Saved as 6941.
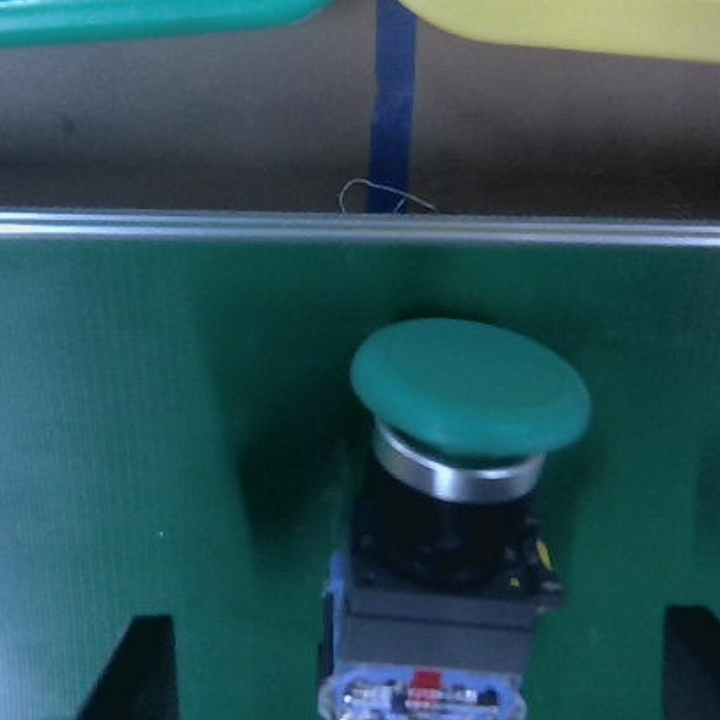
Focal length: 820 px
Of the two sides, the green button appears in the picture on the right.
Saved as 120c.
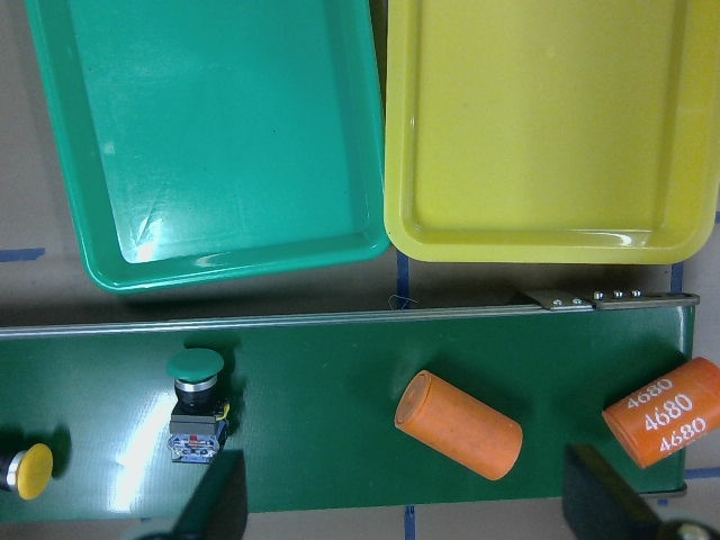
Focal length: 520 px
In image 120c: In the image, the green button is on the left.
